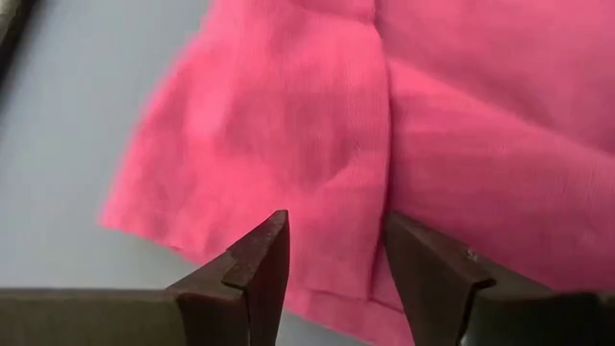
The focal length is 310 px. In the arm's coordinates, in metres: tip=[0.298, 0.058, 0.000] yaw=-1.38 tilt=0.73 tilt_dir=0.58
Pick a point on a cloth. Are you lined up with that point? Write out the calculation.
Cloth: pixel (340, 110)
Spot straight below the gripper: (343, 232)
Offset right in the image ≈ 0.002 m
Offset up in the image ≈ 0.048 m
Image right, in the arm's axes = (cos(yaw), sin(yaw)) = (cos(-1.38), sin(-1.38)) = (0.190, -0.982)
Image up, in the arm's axes = (-sin(yaw), cos(yaw)) = (0.982, 0.190)
Move = offset right · image right + offset up · image up = 0.002 · (0.190, -0.982) + 0.048 · (0.982, 0.190) = (0.048, 0.007) m
New position = tip + move = (0.298, 0.058) + (0.048, 0.007) = (0.346, 0.065) m
Length of the move = √(0.048² + 0.007²) = 0.049 m
Lined up (within 0.02 m)? 0.049 ≥ 0.02, so no
